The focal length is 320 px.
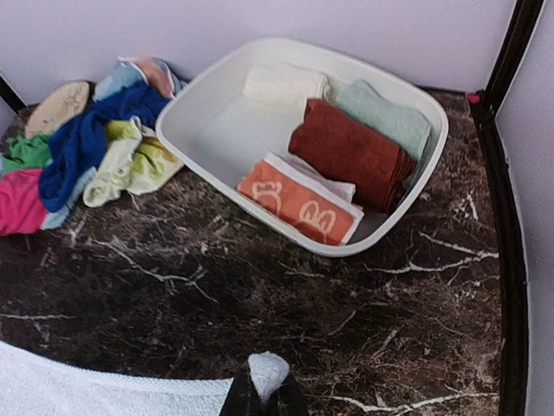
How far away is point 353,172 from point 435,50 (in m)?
0.303

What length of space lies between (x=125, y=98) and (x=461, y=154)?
0.552 m

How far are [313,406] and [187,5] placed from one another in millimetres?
613

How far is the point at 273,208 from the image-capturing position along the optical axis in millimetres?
347

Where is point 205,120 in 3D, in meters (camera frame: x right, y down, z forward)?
(-0.113, -0.140, 0.494)

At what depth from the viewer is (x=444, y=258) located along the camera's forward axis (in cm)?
36.2

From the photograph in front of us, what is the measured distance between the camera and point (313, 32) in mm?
485

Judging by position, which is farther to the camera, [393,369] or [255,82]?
[255,82]

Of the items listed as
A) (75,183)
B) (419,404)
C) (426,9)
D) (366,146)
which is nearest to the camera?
(419,404)

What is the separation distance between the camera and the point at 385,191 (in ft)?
1.180

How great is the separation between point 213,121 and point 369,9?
1.014ft

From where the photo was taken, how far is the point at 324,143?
383 millimetres

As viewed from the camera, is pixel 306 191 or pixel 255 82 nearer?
pixel 306 191

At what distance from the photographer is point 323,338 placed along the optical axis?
0.340 metres

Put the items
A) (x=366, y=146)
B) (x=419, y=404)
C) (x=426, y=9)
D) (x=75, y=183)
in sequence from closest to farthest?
(x=419, y=404), (x=366, y=146), (x=426, y=9), (x=75, y=183)

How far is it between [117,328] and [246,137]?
33.4 centimetres

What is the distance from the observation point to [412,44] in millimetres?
463

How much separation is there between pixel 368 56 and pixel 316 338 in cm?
45.4

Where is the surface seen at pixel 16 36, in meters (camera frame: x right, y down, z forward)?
(-0.604, -0.410, 0.510)

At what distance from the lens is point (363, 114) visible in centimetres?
41.0

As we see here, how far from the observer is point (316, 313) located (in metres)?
0.355

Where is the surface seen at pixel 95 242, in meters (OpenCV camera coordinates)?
(-0.277, 0.053, 0.441)

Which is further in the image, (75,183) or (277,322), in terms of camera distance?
(75,183)
